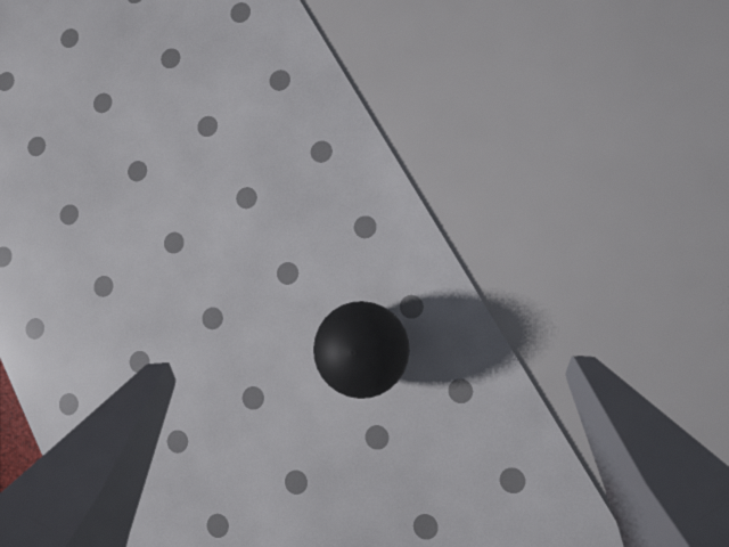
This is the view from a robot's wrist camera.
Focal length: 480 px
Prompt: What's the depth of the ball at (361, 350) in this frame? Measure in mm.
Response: 181

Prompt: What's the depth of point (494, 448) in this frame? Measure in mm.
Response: 208

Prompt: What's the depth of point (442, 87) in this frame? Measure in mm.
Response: 227

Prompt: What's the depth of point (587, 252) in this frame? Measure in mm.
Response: 211

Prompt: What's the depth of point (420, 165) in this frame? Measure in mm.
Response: 225

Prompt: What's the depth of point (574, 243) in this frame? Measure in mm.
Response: 212

